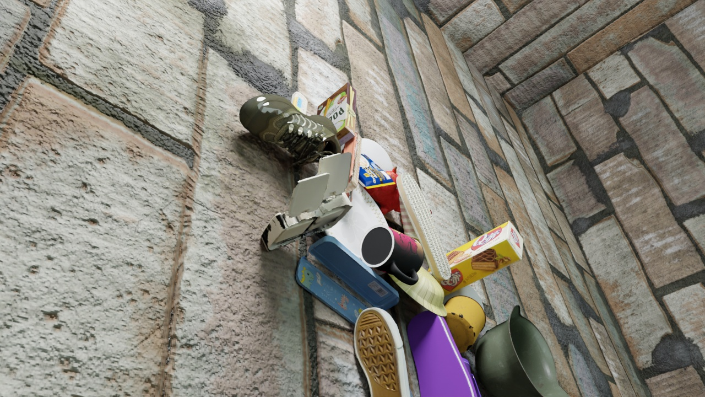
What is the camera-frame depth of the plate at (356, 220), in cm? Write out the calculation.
Edge pixels: (325, 230), (372, 265)
Real size across the view ~ 11.9 cm
Size in pixels = sqrt((372 - 325)**2 + (265 - 230)**2) = 59 px
Focal length ~ 510 px
Depth = focal length * real size / size in pixels = 510 * 11.9 / 59 = 102.9 cm
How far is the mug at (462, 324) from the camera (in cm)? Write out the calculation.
Edge pixels: (463, 295), (463, 353)
Real size across the view ~ 12.9 cm
Size in pixels = 353 - 295 = 58 px
Depth = focal length * real size / size in pixels = 510 * 12.9 / 58 = 113.4 cm
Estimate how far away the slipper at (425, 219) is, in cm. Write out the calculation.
Edge pixels: (399, 171), (440, 281)
Real size across the view ~ 27.0 cm
Size in pixels = sqrt((440 - 399)**2 + (281 - 171)**2) = 117 px
Depth = focal length * real size / size in pixels = 510 * 27.0 / 117 = 117.7 cm
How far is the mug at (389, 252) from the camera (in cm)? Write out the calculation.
Edge pixels: (363, 239), (421, 266)
Real size across the view ~ 12.1 cm
Size in pixels = sqrt((421 - 363)**2 + (266 - 239)**2) = 64 px
Depth = focal length * real size / size in pixels = 510 * 12.1 / 64 = 96.4 cm
